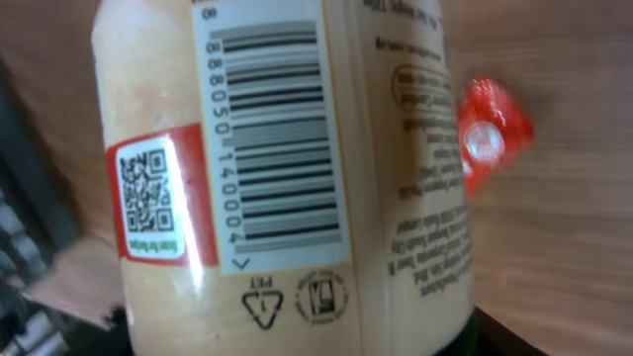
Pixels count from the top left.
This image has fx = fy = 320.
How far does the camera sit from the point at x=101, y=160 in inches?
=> 11.3in
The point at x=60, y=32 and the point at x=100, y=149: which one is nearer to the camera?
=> the point at x=60, y=32
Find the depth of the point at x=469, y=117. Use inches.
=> 5.7in
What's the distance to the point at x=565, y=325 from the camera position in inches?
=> 6.9in
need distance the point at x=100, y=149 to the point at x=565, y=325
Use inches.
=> 14.2in
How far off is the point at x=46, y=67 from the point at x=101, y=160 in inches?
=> 3.3in
